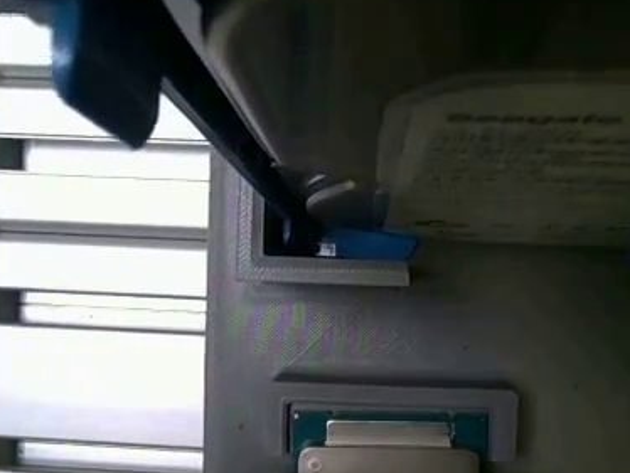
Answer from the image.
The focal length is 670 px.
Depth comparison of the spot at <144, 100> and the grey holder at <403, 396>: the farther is the grey holder at <403, 396>.
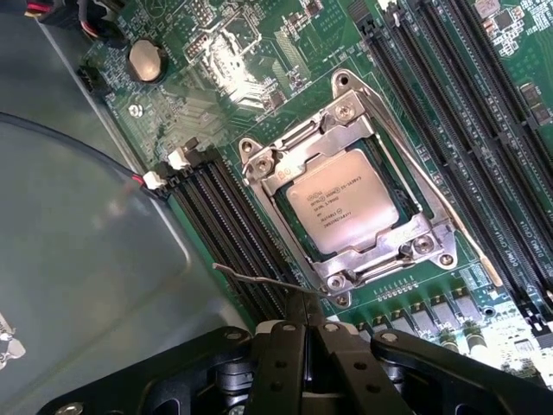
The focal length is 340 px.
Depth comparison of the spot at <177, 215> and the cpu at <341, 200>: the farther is the spot at <177, 215>.
